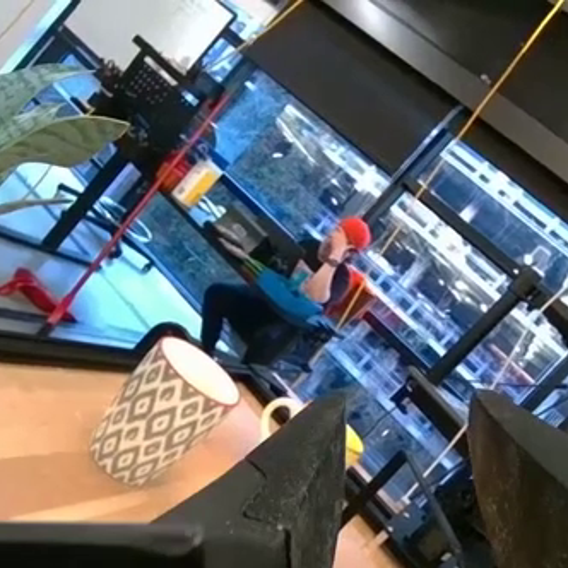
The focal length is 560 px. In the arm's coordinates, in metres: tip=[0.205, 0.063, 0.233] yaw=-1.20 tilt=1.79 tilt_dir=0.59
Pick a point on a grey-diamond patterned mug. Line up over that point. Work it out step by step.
Grey-diamond patterned mug: pixel (175, 401)
Where the gripper would land: below the image
Error right in the image: about -0.064 m
Error up in the image: about 0.310 m
Image right, in the arm's axes = (cos(yaw), sin(yaw)) = (cos(-1.20), sin(-1.20)) = (0.362, -0.932)
Image up, in the arm's axes = (-sin(yaw), cos(yaw)) = (0.932, 0.362)
Move = error right * image right + error up * image up = -0.064 * (0.362, -0.932) + 0.310 * (0.932, 0.362) = (0.266, 0.172) m
Goal = tip + move = (0.205, 0.063) + (0.266, 0.172) = (0.471, 0.235) m
Length of the move = sqrt(0.266^2 + 0.172^2) = 0.317 m
Lined up already (within 0.02 m)? 0.317 >= 0.02, so no
